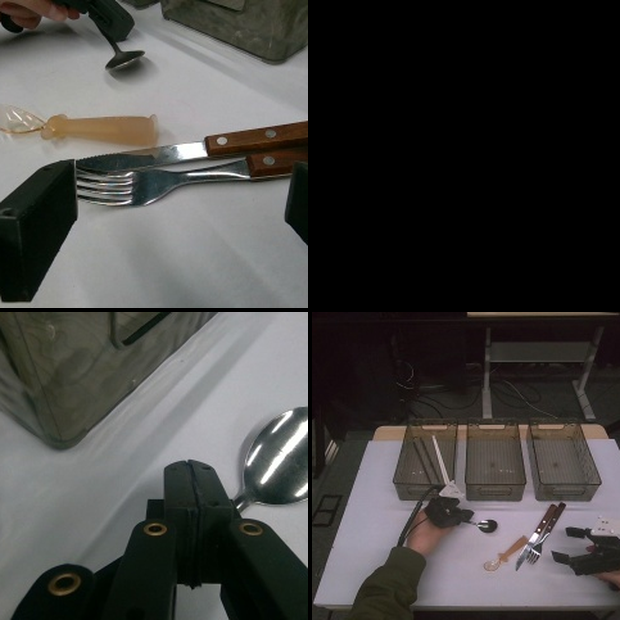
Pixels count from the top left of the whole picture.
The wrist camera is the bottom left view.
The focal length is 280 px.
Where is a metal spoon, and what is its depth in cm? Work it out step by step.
Pixel: (295, 456)
Edges: (286, 411), (296, 501)
Span in pixels = sqrt((296 - 286)**2 + (501 - 411)**2) = 91 px
Real span ~ 4.0 cm
Depth = focal length * real span / span in pixels = 280 * 4.0 / 91 = 12.3 cm
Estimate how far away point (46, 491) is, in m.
0.111
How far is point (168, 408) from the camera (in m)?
0.137
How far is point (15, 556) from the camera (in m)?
0.098
